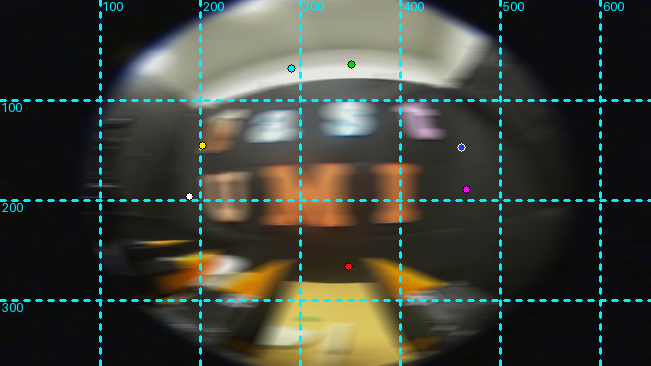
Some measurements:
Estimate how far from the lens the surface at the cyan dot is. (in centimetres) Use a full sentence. Judging by eye, the surface at the cyan dot is 79.7 centimeters from the camera.
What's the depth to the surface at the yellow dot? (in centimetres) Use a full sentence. Measured from the camera, the surface at the yellow dot is 69.1 centimeters away.
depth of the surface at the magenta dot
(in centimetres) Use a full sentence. Seen from the camera, the surface at the magenta dot lies at a depth of 50.8 centimeters.
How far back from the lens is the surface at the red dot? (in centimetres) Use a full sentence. In this image, the depth of the surface at the red dot is roughly 55.3 centimeters.
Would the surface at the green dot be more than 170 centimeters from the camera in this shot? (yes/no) no
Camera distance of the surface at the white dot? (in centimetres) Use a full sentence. The depth of the surface at the white dot is 62.6 centimeters.
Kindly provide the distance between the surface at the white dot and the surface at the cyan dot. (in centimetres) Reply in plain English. Straight-line distance, the surface at the white dot to the surface at the cyan dot: 108.9 centimeters.
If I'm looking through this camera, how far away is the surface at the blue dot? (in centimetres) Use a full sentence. The surface at the blue dot sits 53.8 centimeters from the camera.
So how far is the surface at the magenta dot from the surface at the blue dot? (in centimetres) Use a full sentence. Taking depth into account, the surface at the magenta dot and the surface at the blue dot are 22.6 centimeters apart.
